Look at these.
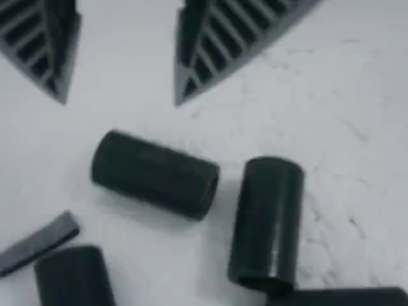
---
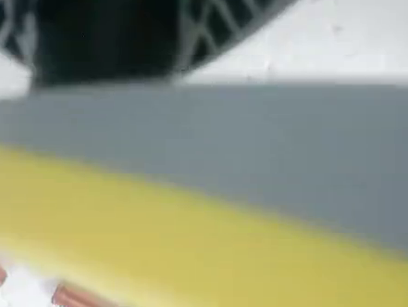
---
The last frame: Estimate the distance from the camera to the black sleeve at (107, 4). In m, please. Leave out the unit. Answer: 0.078
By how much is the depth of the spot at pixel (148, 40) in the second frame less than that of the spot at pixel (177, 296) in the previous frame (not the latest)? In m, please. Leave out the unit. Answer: 0.147
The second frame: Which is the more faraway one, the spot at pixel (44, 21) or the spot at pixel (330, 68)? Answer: spot at pixel (330, 68)
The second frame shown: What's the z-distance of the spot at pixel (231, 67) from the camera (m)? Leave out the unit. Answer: 0.311
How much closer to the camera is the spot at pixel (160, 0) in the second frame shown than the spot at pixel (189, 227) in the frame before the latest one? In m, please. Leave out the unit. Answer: 0.125
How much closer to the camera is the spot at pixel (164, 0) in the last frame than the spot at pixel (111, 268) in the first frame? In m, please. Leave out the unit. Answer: 0.131
